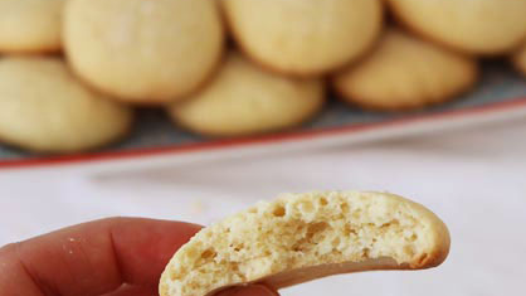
How far back from the lens is the rectangular serving tray at pixel 337,119?

0.560 m

The pale round cookie at pixel 42,106 is how far from the camera?

0.531 m

How much distance separates the camera from the bitten cookie at pixel 305,243?

0.400 m

How far into the scene is pixel 74,51, counting from the camera?

0.538 m

Tell me the distance from the viewpoint to pixel 468,24.

0.553 m

If you measured straight from pixel 29,113 to the rectangular serving tray at pixel 337,119 with a ruler, what would you get?

0.118 m

Can you measure pixel 468,24 to the pale round cookie at pixel 42,106?

0.164 m

what is distance of pixel 29,113 to the camera

0.528 m

